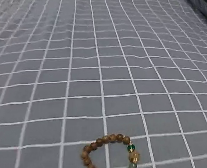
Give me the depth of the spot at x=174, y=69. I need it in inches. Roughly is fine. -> Around 13 in.
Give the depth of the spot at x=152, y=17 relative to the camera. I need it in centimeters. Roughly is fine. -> Around 53 cm.
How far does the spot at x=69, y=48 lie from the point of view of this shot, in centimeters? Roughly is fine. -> Around 36 cm.
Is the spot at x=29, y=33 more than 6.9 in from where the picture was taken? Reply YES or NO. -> YES.
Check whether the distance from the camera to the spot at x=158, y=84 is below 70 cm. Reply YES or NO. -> YES.
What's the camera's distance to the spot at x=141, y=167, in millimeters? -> Around 177 mm.
